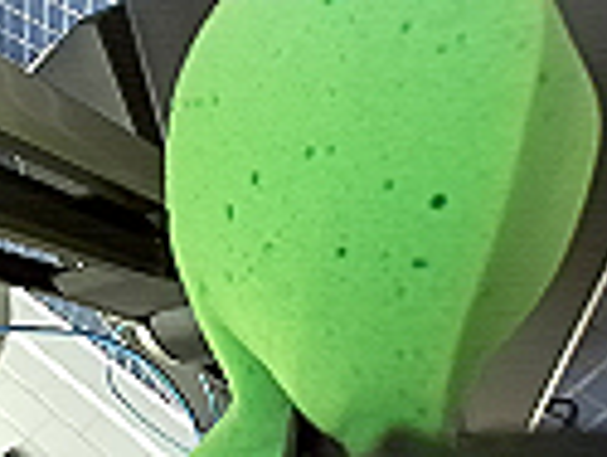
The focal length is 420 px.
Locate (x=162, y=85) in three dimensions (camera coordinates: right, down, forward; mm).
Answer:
(-151, -154, 444)

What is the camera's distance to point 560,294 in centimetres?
30.7

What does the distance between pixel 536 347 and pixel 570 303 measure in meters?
0.042

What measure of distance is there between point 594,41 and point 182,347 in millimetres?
358

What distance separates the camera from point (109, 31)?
0.429m

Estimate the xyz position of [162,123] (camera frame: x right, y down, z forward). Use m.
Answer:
(-0.153, -0.113, 0.449)

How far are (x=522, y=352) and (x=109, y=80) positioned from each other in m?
0.454

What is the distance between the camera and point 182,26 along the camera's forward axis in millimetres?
418

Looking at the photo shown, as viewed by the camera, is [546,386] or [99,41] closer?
[546,386]

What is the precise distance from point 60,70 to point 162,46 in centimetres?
12.8

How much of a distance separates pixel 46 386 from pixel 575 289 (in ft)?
3.820

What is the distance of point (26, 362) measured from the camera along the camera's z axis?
105.2 centimetres

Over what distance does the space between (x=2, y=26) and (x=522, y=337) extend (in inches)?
41.52

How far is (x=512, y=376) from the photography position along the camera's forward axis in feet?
1.112

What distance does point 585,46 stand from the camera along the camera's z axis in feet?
0.854

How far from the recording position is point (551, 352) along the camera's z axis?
323 millimetres

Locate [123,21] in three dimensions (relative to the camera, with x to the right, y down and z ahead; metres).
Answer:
(-0.194, -0.223, 0.442)

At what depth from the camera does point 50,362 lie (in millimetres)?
1077

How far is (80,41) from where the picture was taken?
430 mm
